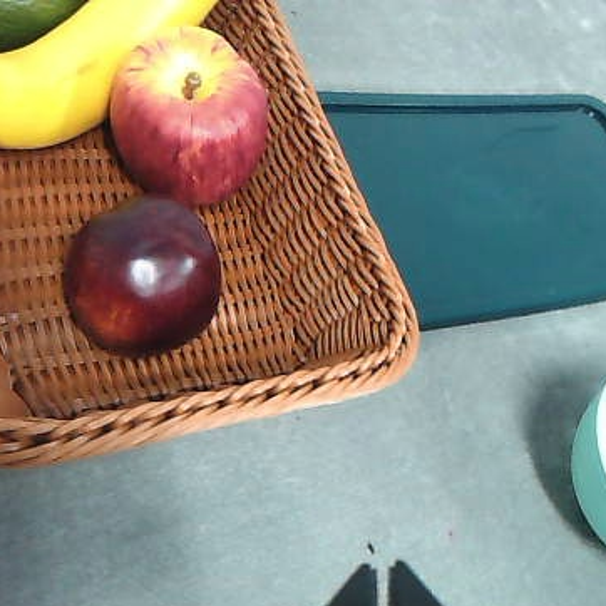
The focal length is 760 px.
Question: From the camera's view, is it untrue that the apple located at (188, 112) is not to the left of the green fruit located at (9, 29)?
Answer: no

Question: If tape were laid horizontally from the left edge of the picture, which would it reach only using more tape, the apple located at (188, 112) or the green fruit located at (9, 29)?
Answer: the apple

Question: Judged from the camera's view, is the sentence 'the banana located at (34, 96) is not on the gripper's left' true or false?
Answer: false

